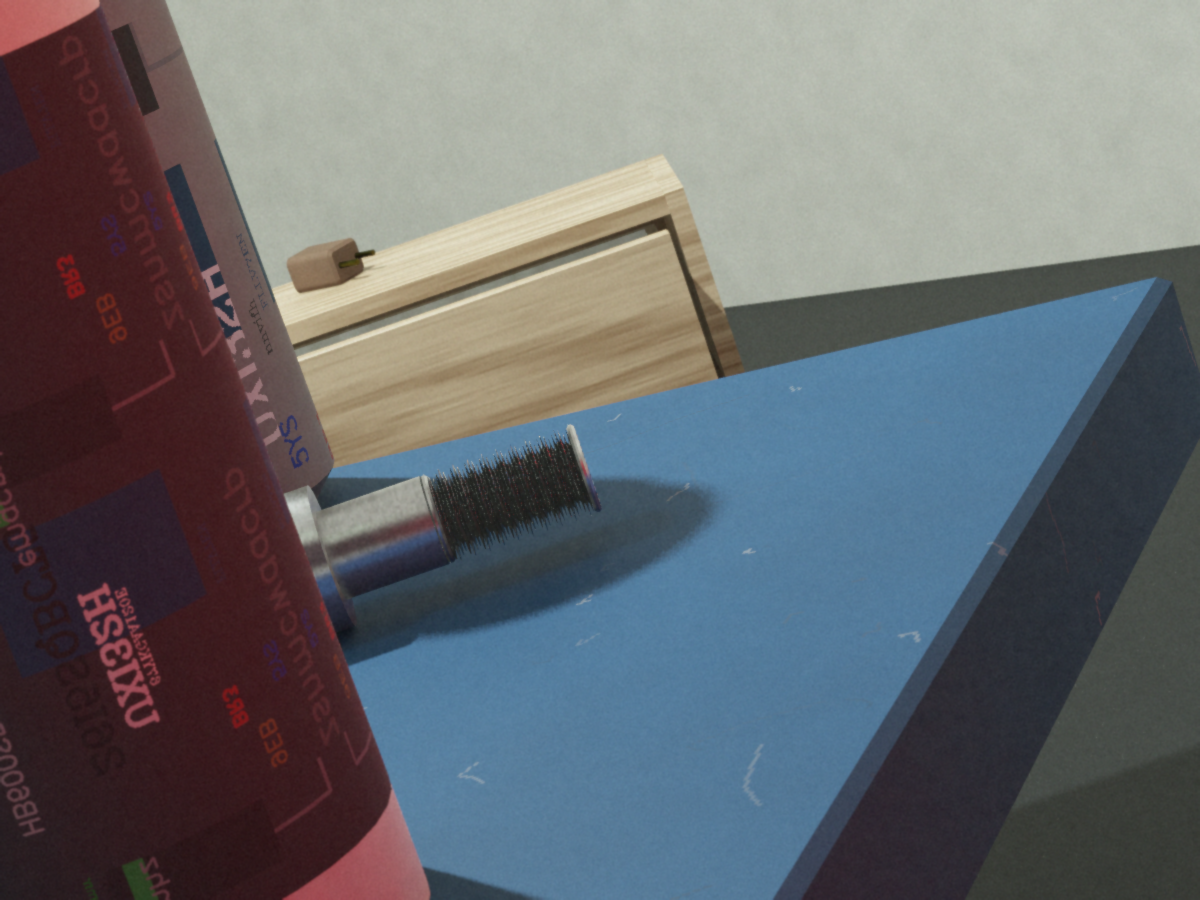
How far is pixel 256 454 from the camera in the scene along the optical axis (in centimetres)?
41.2

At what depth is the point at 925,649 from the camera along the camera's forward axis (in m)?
0.459

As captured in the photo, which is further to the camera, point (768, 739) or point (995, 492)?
point (995, 492)

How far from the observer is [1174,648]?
309.0 centimetres

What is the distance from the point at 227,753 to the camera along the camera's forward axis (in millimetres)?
399

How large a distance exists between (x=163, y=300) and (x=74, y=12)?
3.5 cm

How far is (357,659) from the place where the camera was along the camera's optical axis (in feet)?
1.786

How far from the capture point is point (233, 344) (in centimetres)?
62.9

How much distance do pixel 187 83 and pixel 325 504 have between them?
0.280 ft

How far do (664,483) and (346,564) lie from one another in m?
0.062

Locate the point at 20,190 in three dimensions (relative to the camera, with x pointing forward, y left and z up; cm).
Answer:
(38.3, 6.6, 2.9)

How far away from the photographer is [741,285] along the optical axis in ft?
16.459

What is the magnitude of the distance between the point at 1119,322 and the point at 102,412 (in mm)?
247

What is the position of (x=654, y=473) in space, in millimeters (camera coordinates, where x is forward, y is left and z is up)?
(593, -10, -4)

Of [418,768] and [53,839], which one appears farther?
[418,768]

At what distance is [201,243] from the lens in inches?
24.62

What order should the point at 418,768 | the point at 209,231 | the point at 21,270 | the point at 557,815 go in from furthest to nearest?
the point at 209,231, the point at 418,768, the point at 557,815, the point at 21,270

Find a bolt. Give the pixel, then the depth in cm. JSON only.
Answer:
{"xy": [433, 520], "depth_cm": 55.4}
